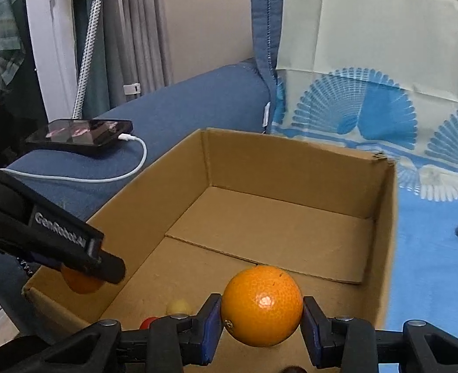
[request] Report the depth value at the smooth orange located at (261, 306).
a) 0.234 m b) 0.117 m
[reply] b
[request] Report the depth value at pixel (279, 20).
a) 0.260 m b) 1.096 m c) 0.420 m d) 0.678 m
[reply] d
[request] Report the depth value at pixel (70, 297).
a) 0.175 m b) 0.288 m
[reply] b
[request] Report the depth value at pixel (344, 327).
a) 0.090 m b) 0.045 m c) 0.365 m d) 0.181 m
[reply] a
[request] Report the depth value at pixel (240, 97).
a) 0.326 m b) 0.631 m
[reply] b
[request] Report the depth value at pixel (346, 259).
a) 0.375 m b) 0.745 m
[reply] a
